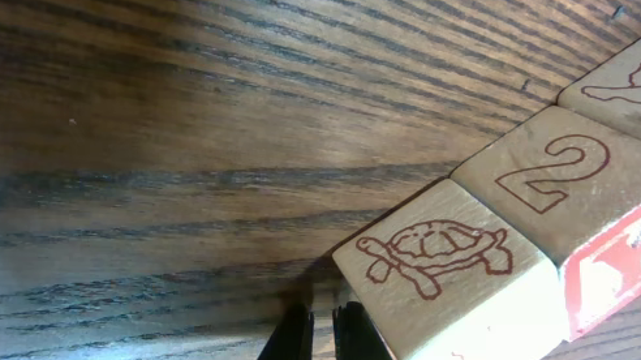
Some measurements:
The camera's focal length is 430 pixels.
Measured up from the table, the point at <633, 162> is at 2 cm.
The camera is 6 cm above the table.
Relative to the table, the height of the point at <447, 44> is 0 cm.
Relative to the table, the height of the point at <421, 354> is 3 cm.
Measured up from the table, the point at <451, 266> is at 2 cm.
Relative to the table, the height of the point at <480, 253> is 2 cm.
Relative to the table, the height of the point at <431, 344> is 3 cm.
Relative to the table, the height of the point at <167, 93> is 0 cm.
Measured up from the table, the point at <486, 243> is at 2 cm.
